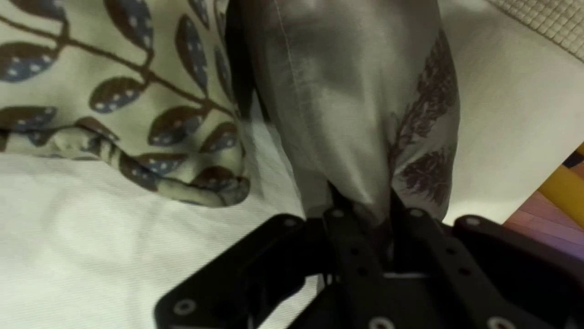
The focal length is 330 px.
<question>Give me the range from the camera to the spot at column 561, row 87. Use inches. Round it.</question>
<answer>I'd estimate 12 in.</answer>
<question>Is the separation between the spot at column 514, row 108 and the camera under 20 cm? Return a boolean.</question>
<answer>False</answer>
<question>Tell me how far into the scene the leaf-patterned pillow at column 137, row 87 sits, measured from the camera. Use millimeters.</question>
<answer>It's roughly 101 mm from the lens.</answer>
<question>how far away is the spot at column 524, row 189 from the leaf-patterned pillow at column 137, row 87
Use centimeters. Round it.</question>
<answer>I get 40 cm.</answer>
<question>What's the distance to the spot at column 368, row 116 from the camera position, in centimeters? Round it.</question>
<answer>That's 14 cm.</answer>
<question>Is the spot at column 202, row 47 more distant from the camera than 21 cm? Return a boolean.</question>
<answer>False</answer>
